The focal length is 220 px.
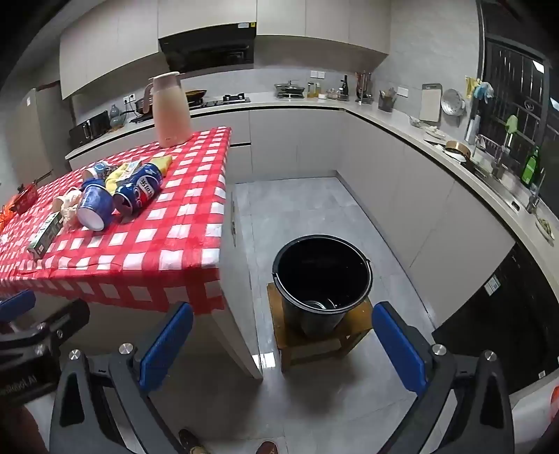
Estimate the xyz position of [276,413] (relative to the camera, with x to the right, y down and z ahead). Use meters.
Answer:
(-0.022, 0.799, 0.754)

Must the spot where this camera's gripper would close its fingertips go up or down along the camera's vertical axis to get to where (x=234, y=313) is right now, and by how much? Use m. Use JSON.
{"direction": "down", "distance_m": 0.106}

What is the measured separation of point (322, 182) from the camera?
7.084 feet

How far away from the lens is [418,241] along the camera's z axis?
1140mm

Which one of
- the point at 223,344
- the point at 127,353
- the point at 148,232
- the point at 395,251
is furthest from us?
the point at 395,251

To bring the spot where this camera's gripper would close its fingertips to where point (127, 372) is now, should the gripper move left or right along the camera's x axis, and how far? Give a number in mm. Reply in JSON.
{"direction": "left", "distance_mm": 56}

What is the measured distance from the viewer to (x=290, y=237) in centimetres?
158.4

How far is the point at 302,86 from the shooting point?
1.945 metres

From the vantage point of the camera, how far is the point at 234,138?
5.847 ft

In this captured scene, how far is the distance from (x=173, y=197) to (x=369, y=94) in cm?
256.2

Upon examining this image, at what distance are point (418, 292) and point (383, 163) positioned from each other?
3.029 feet

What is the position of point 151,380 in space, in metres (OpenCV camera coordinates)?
(-0.050, 0.054, 0.058)

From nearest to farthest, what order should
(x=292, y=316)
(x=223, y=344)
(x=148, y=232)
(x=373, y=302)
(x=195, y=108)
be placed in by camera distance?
(x=148, y=232), (x=223, y=344), (x=292, y=316), (x=373, y=302), (x=195, y=108)

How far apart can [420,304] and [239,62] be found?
269.2 cm

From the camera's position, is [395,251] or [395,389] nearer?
[395,389]

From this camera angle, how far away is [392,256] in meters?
1.445

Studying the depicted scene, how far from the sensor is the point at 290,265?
23.33 inches

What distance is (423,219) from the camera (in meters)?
1.063

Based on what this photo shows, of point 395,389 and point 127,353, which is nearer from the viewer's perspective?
point 127,353

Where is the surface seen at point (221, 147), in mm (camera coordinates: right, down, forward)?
(-174, -269, 565)

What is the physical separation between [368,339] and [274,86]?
8.103 ft

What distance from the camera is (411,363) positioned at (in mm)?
63

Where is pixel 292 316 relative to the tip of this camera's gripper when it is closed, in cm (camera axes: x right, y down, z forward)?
(3.1, 18.1, 45.9)

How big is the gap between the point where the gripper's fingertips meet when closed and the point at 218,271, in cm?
16.9

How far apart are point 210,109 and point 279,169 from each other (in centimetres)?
91.9

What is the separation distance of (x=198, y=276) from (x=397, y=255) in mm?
1457

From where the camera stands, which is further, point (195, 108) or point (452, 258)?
point (195, 108)
